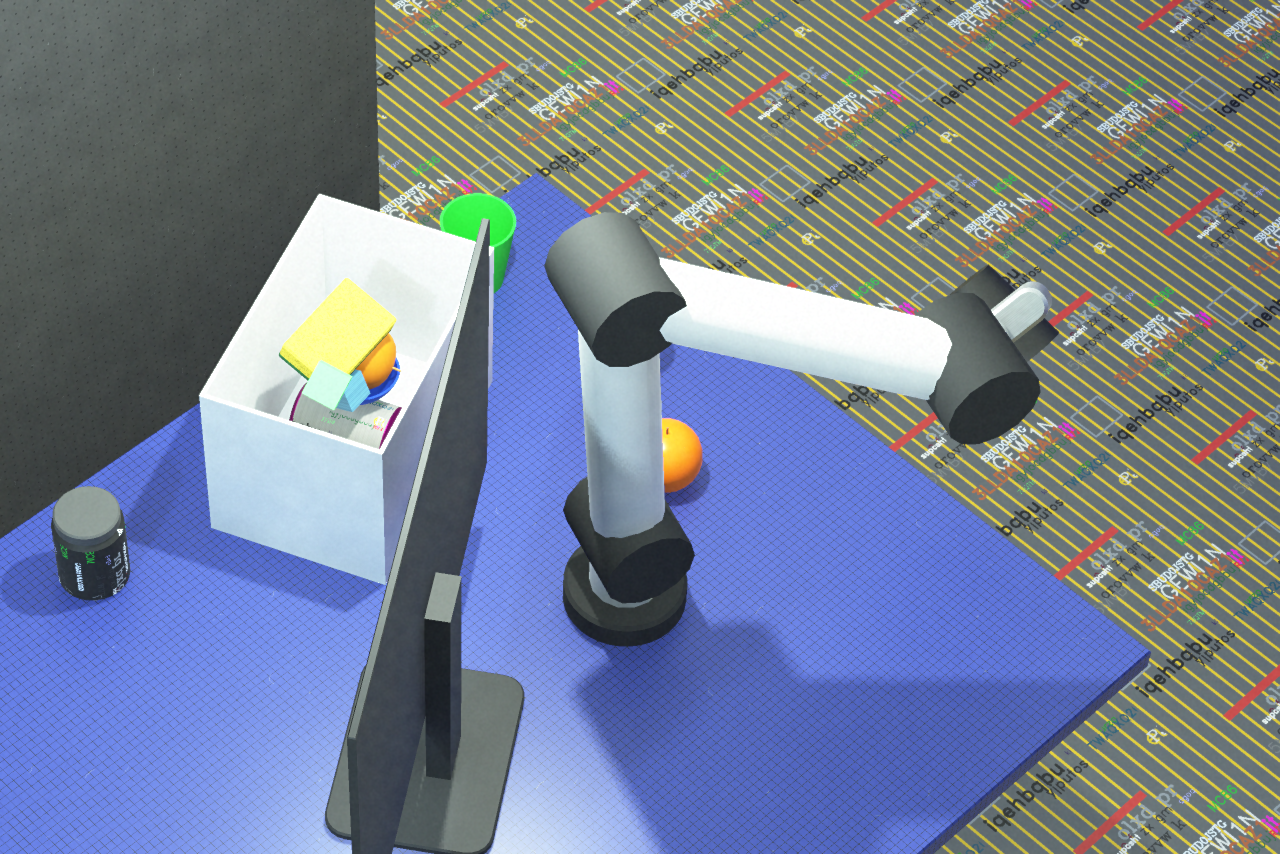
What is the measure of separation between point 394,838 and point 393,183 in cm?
209.2

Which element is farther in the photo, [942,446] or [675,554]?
[942,446]

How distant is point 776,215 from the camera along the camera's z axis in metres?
5.187

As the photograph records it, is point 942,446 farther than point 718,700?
Yes

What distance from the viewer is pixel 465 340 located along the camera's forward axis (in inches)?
126.60

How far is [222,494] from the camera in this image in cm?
356.4

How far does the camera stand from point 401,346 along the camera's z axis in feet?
12.352

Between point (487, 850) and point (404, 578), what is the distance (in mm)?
448

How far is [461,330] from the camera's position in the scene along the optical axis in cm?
317.4

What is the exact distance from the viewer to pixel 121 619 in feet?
11.608

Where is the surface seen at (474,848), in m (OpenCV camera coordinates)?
(-0.163, 0.416, 3.370)

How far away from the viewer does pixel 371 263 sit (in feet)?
12.059

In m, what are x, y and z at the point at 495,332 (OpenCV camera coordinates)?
(-0.161, -0.105, 3.806)

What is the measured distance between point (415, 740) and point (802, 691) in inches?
17.43

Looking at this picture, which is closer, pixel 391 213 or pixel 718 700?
pixel 718 700

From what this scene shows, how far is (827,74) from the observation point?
17.658ft

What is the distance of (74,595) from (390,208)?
1708mm

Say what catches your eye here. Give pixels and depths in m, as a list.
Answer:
- monitor [414, 679]: 3.220 m
- block [327, 384]: 3.495 m
